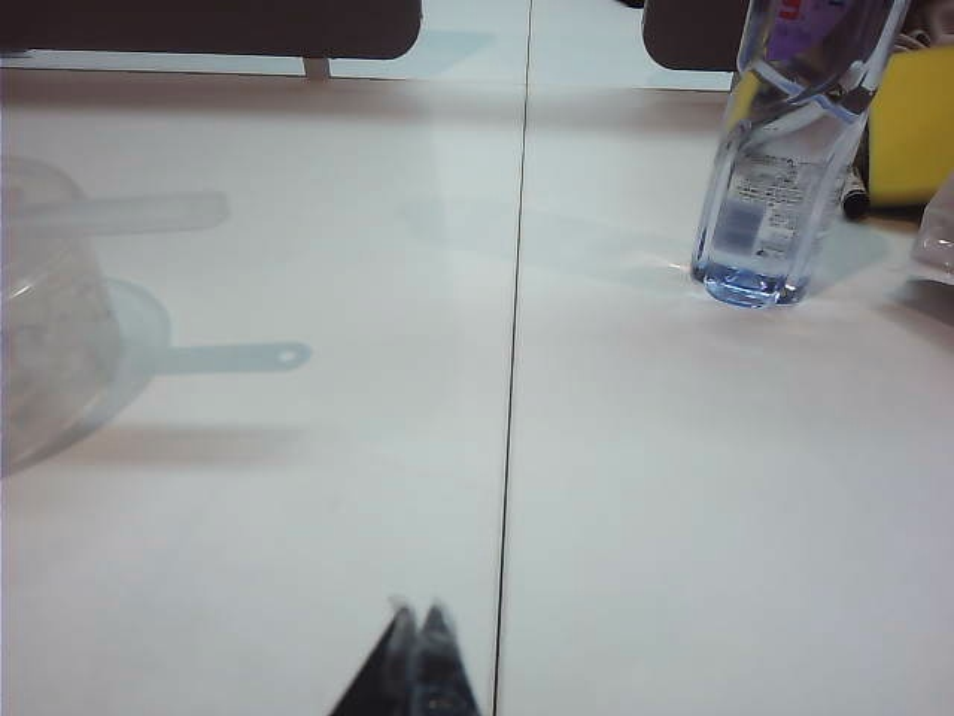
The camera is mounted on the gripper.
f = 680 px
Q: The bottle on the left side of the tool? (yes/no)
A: no
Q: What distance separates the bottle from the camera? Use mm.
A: 319
